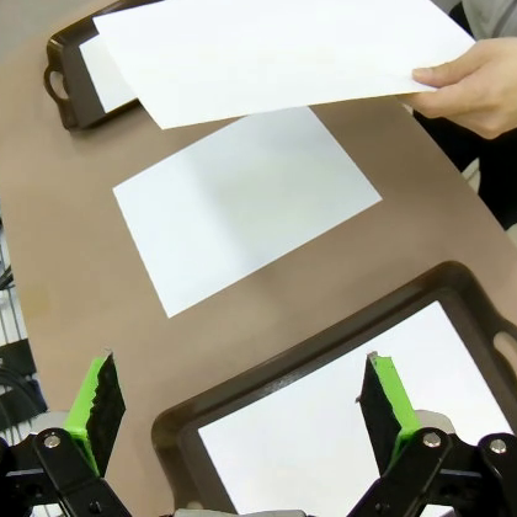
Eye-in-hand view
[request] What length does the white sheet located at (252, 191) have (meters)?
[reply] 0.258
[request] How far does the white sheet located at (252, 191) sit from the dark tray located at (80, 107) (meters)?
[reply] 0.296
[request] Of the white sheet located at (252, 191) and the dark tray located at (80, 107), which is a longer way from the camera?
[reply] dark tray
